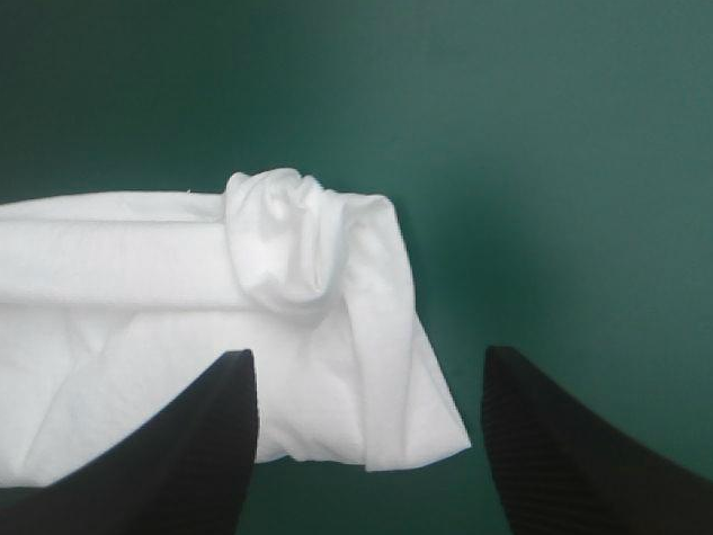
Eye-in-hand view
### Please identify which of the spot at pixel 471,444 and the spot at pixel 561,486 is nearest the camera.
the spot at pixel 561,486

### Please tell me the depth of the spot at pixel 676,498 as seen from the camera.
approx. 6.7 centimetres

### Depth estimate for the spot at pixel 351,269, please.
approx. 23.6 centimetres

